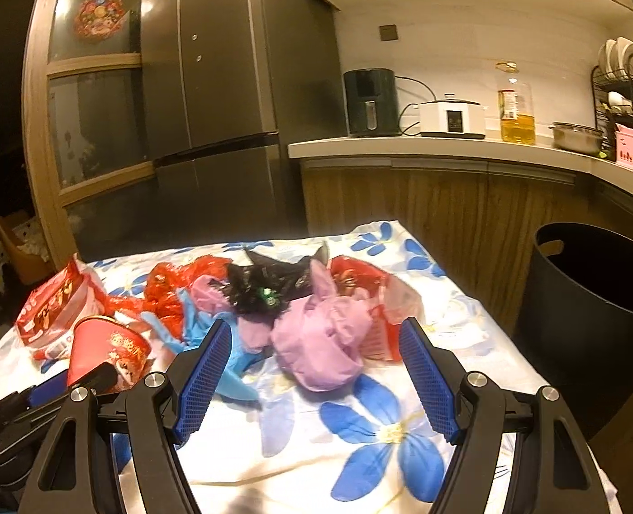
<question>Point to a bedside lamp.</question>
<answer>I can't answer that: there isn't a bedside lamp in the photo.</answer>
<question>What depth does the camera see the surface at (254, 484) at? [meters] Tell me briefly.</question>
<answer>The estimated depth of the surface at (254, 484) from the camera is 0.13 m.</answer>
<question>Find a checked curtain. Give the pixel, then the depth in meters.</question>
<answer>I'd need a view that shows the checked curtain, and this one doesn't.</answer>
